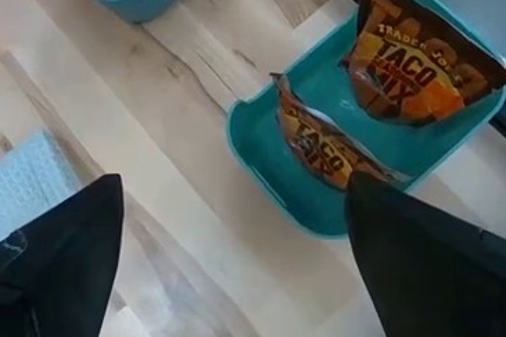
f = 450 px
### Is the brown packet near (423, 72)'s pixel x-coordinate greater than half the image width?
yes

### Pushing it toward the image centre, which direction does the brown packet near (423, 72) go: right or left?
left

